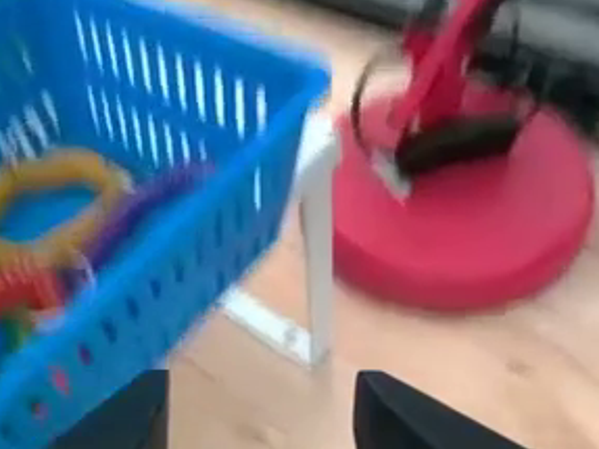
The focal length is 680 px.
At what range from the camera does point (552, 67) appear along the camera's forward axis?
1.361ft

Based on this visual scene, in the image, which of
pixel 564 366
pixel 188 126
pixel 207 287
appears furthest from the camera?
pixel 564 366

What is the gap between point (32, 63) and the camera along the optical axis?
0.738ft

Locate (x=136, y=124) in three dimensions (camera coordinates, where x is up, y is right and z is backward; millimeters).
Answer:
(33, -54, -223)

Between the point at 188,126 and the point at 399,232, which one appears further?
the point at 399,232

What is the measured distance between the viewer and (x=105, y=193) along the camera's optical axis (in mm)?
224

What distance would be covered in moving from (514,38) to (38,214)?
308 mm

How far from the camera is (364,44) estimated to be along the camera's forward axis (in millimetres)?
493

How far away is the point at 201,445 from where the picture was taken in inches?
11.87

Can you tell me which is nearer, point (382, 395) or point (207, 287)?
point (382, 395)

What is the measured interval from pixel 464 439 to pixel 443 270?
0.255 m

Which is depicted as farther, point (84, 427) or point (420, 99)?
point (420, 99)

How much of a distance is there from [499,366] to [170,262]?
8.27 inches

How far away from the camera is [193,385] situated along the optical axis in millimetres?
322

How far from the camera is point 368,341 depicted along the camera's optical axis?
335 millimetres

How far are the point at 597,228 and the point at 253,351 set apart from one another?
0.617ft

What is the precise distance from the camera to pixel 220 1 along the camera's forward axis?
547 mm

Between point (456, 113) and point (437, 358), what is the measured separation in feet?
0.409

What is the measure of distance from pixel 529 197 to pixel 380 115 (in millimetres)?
87

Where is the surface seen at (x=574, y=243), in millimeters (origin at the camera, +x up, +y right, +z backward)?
(-10, 130, -349)

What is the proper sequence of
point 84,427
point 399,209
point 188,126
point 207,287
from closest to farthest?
point 84,427
point 207,287
point 188,126
point 399,209

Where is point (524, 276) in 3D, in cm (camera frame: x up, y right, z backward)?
(-2.5, 10.4, -33.5)

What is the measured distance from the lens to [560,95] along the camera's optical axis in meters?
0.411
